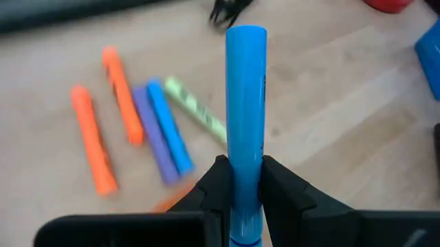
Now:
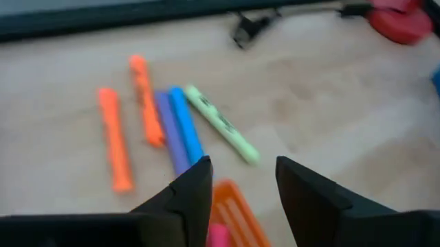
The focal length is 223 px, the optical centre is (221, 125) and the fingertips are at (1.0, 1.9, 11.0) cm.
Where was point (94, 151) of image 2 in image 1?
[74, 155]
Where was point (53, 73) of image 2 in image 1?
[23, 76]
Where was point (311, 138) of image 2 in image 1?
[294, 120]
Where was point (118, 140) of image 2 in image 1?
[97, 142]
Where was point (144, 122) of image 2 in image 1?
[122, 121]
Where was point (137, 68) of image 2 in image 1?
[110, 62]
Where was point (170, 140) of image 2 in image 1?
[150, 138]
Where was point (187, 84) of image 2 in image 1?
[166, 75]
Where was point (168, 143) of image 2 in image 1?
[149, 140]
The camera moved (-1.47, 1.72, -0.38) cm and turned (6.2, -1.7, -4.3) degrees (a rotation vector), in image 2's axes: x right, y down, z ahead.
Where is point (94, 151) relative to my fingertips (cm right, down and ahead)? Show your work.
Same point in image 1: (74, 155)
Lens distortion: small
Corrected for the turn = (74, 155) rotated by (-6.2, 1.7, 4.3) degrees = (78, 168)
Parallax in y = 168 − 151 = 17 px
Pixels from centre = 168 − 125 = 43 px
Depth = (focal length × move down − pixels from centre × move ahead) ÷ parallax = (223 × 1.72 − 43 × (-0.38)) ÷ 17 = (383.56 − (-16.34)) ÷ 17 = 399.9 ÷ 17 = 23.5 cm
Right of the camera = (x − centre x) × depth ÷ focal length = (94 − 221) × 23.5 ÷ 223 = -13.4 cm
Down from the camera = (y − centre y) × depth ÷ focal length = (151 − 125) × 23.5 ÷ 223 = 2.7 cm
From the fingertips = (right, down, depth) − fingertips = (-13.4, 2.7, 23.5) − (1.0, 1.9, 11.0) = (-14.4, 0.8, 12.5) cm
Between the fingers? no
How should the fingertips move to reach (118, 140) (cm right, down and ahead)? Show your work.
Same point in image 1: (97, 142)
Lens distortion: small
Corrected for the turn = (97, 142) rotated by (-6.2, 1.7, 4.3) degrees = (102, 157)
Parallax in y = 157 − 140 = 17 px
Pixels from centre = 157 − 125 = 32 px
Depth = (focal length × move down − pixels from centre × move ahead) ÷ parallax = (223 × 1.72 − 32 × (-0.38)) ÷ 17 = (383.56 − (-12.16)) ÷ 17 = 395.72 ÷ 17 = 23.3 cm
Right of the camera ≈ -10.9 cm
Down from the camera ≈ 1.5 cm
From the fingertips = (right, down, depth) − fingertips = (-10.9, 1.5, 23.3) − (1.0, 1.9, 11.0) = (-11.9, -0.4, 12.3) cm
Between the fingers? no
